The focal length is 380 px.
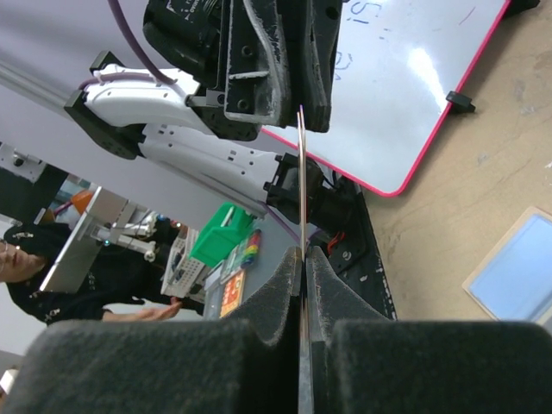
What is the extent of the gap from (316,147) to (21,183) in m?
1.007

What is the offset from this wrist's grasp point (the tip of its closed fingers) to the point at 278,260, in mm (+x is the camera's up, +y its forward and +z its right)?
(-90, 616, -5)

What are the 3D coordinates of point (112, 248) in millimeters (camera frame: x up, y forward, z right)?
(-170, 1573, -659)

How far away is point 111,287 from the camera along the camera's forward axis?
1.502m

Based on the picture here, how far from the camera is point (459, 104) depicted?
46.3 cm

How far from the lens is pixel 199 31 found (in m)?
0.283

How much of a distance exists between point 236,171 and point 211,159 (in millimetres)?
38

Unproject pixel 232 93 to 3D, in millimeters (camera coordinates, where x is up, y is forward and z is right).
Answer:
(64, 217, -24)

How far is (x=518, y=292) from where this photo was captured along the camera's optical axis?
0.313 metres

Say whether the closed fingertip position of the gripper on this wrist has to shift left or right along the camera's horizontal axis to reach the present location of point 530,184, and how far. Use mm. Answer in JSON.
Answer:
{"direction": "right", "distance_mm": 243}

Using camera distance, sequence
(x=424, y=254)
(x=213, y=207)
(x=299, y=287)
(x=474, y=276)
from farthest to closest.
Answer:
(x=213, y=207)
(x=424, y=254)
(x=474, y=276)
(x=299, y=287)

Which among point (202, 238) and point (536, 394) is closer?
point (536, 394)

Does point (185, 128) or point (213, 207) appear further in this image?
point (213, 207)

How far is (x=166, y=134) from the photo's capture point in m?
0.539

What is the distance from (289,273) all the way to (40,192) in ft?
4.246

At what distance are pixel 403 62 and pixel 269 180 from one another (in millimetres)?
252

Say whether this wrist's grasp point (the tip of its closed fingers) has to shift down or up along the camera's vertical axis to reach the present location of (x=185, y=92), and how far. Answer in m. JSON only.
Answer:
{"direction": "up", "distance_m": 0.133}

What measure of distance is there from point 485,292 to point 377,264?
0.554ft

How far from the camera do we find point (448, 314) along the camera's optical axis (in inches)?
14.46

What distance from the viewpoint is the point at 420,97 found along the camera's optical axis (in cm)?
50.0

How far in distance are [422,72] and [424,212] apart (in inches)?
7.69

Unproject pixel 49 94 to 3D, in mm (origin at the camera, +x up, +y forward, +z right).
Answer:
(237, 830, -475)

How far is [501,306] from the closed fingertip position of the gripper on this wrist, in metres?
0.270

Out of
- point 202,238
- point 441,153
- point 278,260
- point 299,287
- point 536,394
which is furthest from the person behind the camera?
point 202,238

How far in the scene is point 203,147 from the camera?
21.28 inches

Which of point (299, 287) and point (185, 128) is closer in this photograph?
point (299, 287)

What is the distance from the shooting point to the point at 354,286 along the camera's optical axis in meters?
0.518
